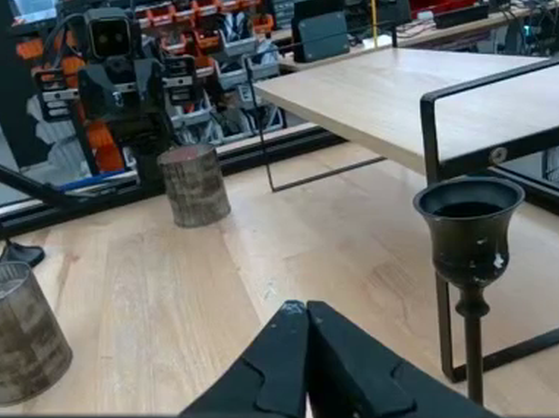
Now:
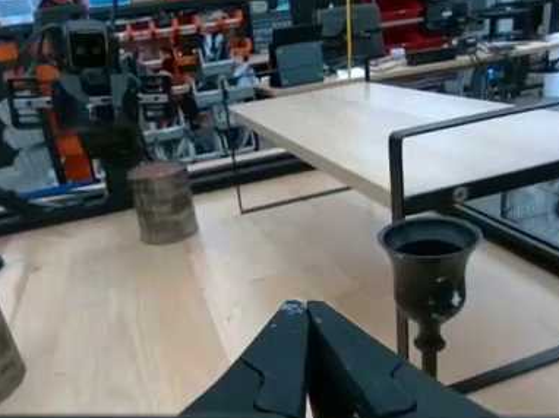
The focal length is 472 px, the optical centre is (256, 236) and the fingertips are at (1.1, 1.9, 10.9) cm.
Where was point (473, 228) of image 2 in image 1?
[515, 187]
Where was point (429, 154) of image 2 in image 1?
[463, 115]
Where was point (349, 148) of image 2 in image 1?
[379, 116]
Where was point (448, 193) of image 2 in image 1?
[485, 155]
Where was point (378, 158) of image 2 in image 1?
[410, 124]
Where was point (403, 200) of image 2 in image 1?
[438, 165]
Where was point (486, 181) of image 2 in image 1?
[526, 140]
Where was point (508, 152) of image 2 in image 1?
[549, 107]
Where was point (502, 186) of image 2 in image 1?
[544, 144]
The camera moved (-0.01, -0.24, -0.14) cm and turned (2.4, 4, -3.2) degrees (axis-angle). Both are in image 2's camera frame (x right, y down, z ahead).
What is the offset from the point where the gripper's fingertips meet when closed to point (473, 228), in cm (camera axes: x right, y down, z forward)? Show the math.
In image 1: (515, 187)
Lens distortion: small
With the camera's turn undone = (515, 187) rotated by (-2.4, -4, 3.2) degrees = (475, 221)
Shift in y = 221 - 228 = -7 px, too small to triangulate
Depth by eye ~ 16.0 cm
Right of the camera = (x - centre x) * depth / focal length = (473 - 256) * 16.0 / 472 = 7.4 cm
Down from the camera = (y - centre y) * depth / focal length = (228 - 236) * 16.0 / 472 = -0.3 cm
Offset = (right, down, depth) - fingertips = (7.4, -0.3, 16.0) - (1.1, 1.9, 10.9) = (6.3, -2.2, 5.1) cm
Between the fingers? no
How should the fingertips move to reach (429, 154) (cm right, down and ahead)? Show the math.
In image 1: (463, 115)
Lens distortion: small
With the camera's turn undone = (463, 115) rotated by (-2.4, -4, 3.2) degrees = (429, 149)
Shift in y = 149 - 154 = -5 px, too small to triangulate
Depth by eye ~ 31.5 cm
Right of the camera = (x - centre x) * depth / focal length = (429 - 256) * 31.5 / 472 = 11.5 cm
Down from the camera = (y - centre y) * depth / focal length = (154 - 236) * 31.5 / 472 = -5.5 cm
Offset = (right, down, depth) - fingertips = (11.5, -5.5, 31.5) - (1.1, 1.9, 10.9) = (10.4, -7.4, 20.6) cm
Between the fingers? no
